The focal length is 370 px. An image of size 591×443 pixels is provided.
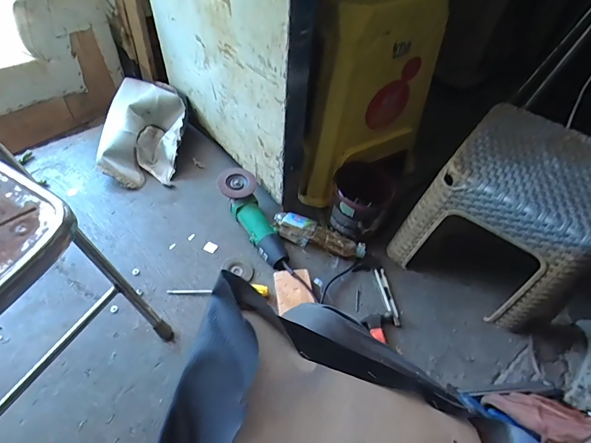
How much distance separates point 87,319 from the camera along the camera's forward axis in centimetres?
61.4

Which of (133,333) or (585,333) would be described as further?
(585,333)

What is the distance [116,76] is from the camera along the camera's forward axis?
4.149 ft

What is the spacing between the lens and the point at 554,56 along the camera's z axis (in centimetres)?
114.6

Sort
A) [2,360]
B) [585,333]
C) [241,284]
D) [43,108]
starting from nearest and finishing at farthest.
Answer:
[241,284] < [2,360] < [585,333] < [43,108]

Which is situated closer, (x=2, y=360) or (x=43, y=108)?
(x=2, y=360)

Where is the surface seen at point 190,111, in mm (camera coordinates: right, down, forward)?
(-325, -338, 1116)

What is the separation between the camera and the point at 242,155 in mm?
946

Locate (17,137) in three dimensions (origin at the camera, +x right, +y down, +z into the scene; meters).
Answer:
(-0.916, -0.275, 1.136)

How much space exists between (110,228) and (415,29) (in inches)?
33.22

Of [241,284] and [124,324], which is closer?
[241,284]

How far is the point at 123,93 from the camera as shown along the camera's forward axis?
109.5cm

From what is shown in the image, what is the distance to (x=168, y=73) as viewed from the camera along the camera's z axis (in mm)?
1066

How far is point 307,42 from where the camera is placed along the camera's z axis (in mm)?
641

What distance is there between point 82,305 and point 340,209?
2.013 ft

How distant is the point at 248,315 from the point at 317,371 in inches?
3.46

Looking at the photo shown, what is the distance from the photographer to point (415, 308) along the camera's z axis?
863mm

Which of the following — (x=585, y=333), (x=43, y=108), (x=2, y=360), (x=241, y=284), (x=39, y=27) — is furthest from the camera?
(x=43, y=108)

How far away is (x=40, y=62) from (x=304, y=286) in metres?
1.04

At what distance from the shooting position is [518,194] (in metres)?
0.69

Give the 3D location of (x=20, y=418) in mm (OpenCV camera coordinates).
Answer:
(-502, 360, 632)

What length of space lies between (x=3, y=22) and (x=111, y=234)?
40.39 inches

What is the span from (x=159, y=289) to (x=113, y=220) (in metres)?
0.25
